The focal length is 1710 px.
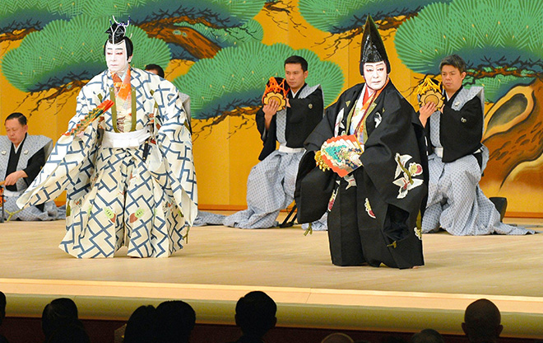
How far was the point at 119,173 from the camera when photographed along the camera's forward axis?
1178 centimetres

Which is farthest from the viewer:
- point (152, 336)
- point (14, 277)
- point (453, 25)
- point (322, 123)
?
point (453, 25)

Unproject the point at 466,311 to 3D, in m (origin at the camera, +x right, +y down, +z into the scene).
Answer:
(0.66, 0.47, 5.79)

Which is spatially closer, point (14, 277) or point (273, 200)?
point (14, 277)

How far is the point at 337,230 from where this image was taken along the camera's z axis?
11.1 m

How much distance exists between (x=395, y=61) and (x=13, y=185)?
17.1 ft

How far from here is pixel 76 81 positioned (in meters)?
23.4

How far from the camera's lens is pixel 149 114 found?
11.9 meters

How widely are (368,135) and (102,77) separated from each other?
7.09 feet

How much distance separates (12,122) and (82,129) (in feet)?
25.6

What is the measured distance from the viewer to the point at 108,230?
461 inches

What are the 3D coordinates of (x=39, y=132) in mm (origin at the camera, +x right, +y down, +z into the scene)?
(-3186, -536, 23463)

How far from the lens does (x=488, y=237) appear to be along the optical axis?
1530 centimetres

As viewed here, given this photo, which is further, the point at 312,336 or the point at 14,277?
the point at 14,277

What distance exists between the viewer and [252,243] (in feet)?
45.2

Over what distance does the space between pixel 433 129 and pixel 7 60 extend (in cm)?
869

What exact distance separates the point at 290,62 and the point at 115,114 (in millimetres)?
5763

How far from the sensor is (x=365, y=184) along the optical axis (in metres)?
10.9

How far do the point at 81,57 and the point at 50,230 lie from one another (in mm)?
7519

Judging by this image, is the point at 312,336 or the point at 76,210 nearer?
the point at 312,336

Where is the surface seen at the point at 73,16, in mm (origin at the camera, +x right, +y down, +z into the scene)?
(-2716, -2129, 23501)

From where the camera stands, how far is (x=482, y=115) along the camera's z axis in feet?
53.7

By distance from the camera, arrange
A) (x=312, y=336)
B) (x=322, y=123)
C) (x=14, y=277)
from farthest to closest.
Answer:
(x=322, y=123)
(x=14, y=277)
(x=312, y=336)
